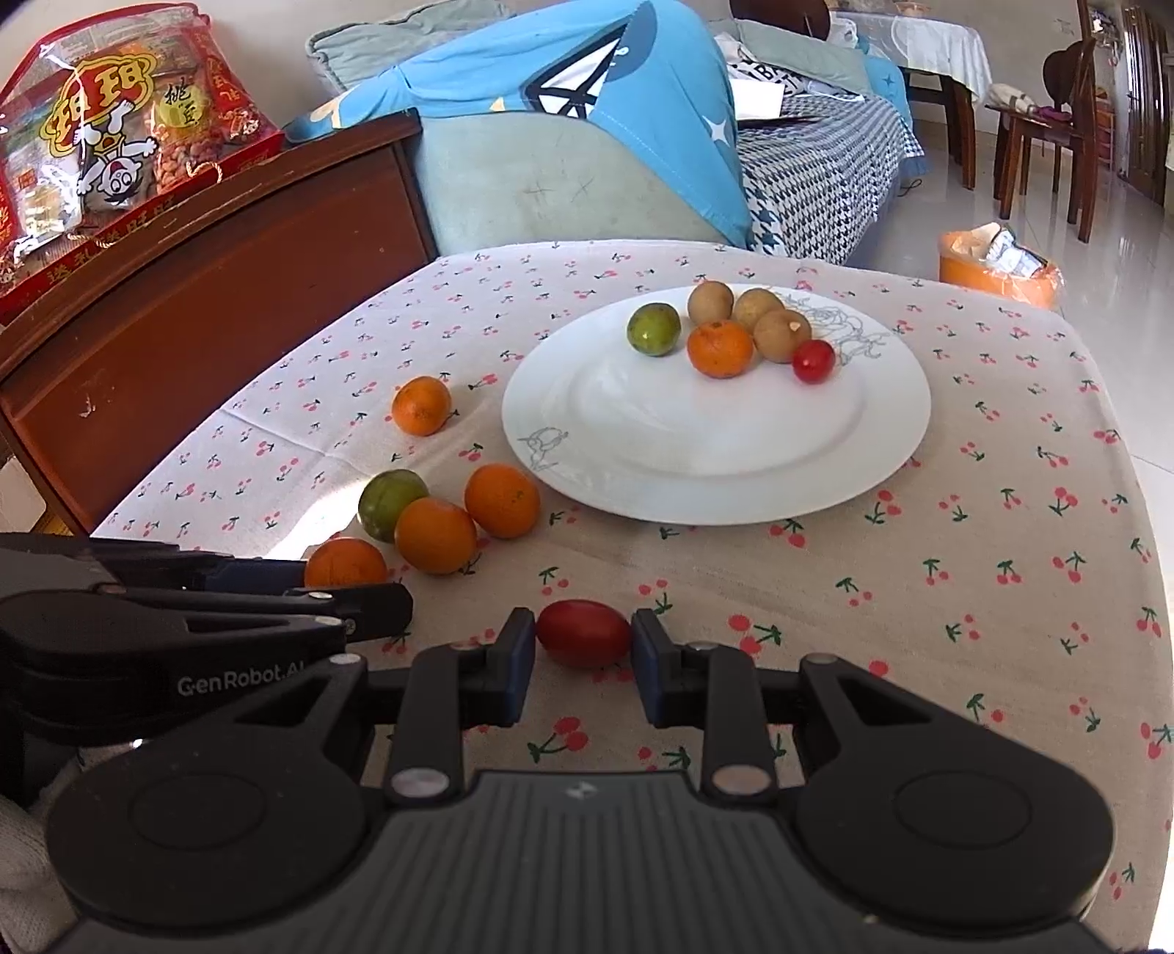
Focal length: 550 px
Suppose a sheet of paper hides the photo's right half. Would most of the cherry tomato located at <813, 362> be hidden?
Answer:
yes
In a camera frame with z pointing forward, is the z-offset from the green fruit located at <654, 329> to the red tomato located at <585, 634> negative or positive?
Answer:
negative
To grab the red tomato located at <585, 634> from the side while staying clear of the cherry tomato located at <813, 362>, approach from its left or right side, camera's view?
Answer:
left
